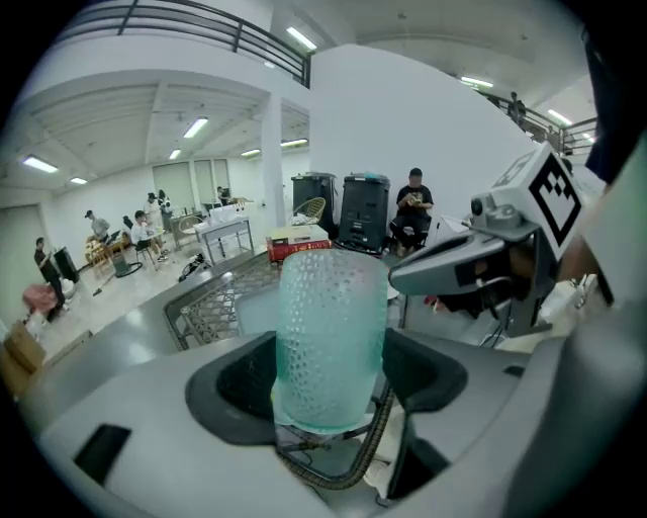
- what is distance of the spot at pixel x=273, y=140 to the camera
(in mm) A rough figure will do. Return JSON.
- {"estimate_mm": 1889}
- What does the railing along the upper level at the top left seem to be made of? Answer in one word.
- Metal
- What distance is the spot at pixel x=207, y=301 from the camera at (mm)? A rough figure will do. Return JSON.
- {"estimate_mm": 390}
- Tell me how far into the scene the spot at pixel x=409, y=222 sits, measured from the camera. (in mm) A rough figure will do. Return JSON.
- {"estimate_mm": 1884}
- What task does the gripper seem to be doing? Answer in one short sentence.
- It is holding or picking up a teal, textured cup.
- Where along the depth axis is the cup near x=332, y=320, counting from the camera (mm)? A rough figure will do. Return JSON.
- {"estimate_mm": 65}
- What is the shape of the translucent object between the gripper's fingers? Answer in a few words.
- Roughly cylindrical
